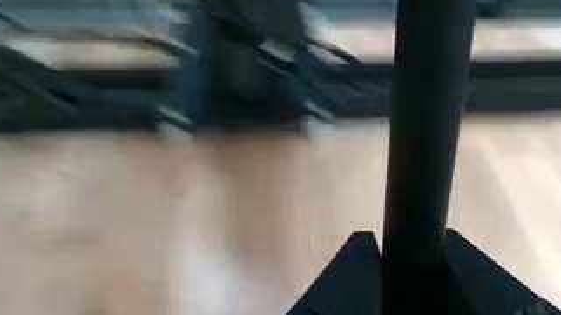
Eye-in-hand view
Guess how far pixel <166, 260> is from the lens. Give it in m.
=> 0.344
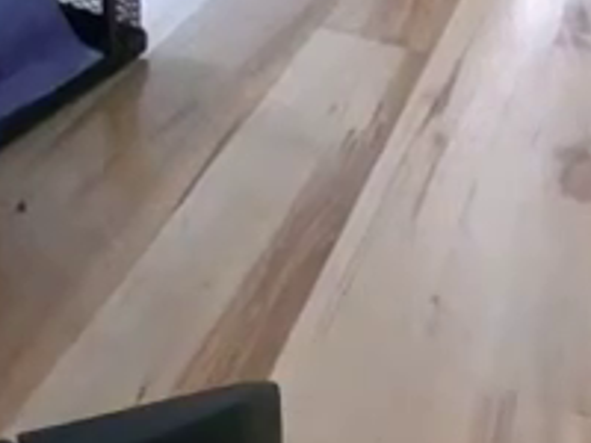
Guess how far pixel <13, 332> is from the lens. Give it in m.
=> 0.239
